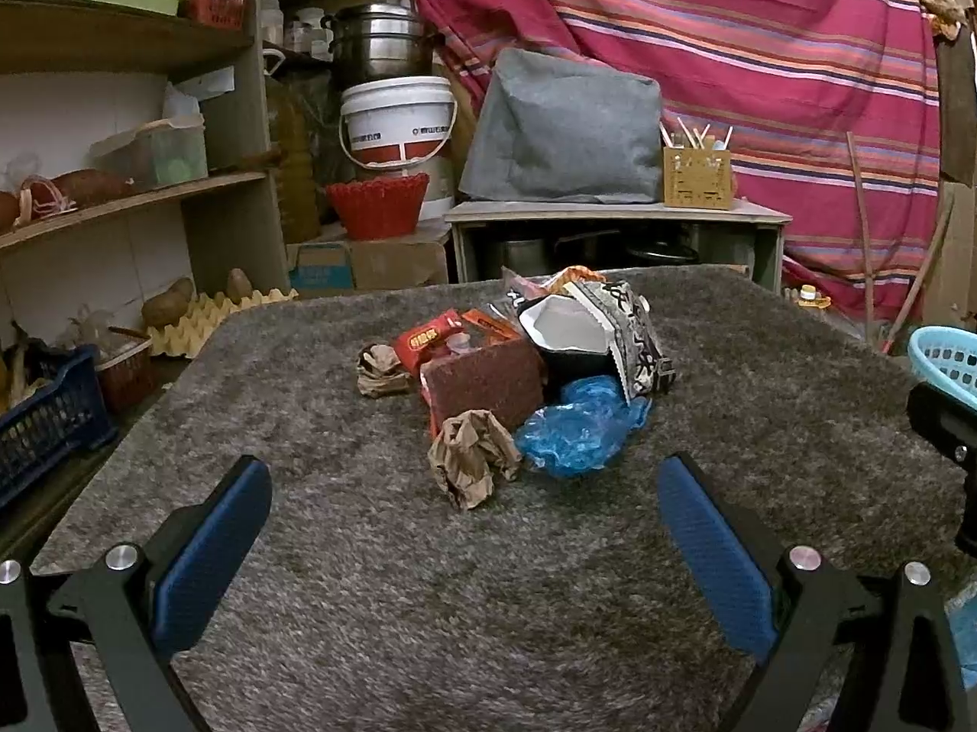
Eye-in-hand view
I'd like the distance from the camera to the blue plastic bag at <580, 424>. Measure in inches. 9.4 inches
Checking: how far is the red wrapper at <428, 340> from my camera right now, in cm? 31.8 centimetres
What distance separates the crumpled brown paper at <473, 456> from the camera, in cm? 26.2 centimetres
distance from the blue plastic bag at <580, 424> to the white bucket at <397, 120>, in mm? 1031 millimetres
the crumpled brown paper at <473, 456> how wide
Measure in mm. 51 millimetres
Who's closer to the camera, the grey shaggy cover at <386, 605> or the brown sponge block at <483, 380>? the grey shaggy cover
